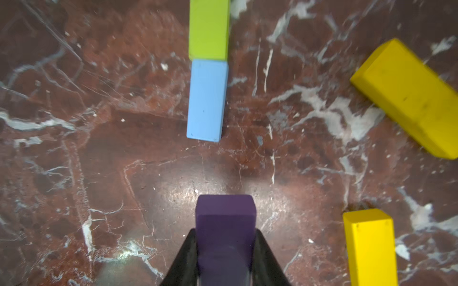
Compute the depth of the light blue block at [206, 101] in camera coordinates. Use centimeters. 13.2 centimeters
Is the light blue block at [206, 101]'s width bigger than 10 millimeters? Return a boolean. True
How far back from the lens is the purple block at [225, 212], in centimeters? 7.7 centimeters
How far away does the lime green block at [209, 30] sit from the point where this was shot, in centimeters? 12.4 centimeters
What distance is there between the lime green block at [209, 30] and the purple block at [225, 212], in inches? 4.8 inches
